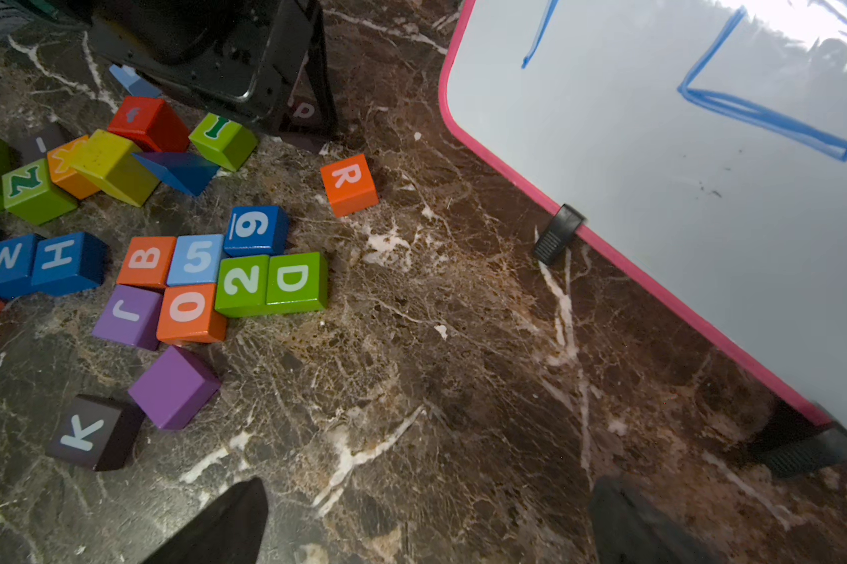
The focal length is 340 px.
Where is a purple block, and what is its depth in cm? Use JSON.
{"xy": [178, 384], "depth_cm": 17.6}
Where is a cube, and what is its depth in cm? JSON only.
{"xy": [68, 263], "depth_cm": 20.3}
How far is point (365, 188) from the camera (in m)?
0.210
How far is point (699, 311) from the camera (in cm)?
16.2
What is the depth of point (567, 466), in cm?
16.8
